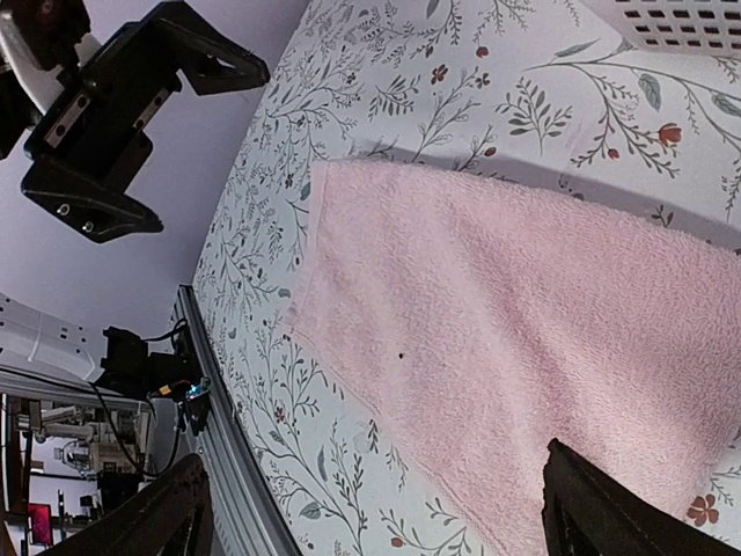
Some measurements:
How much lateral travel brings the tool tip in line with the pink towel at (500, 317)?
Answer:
Right 0.059 m.
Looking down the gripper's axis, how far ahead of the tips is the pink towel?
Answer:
About 0.090 m.
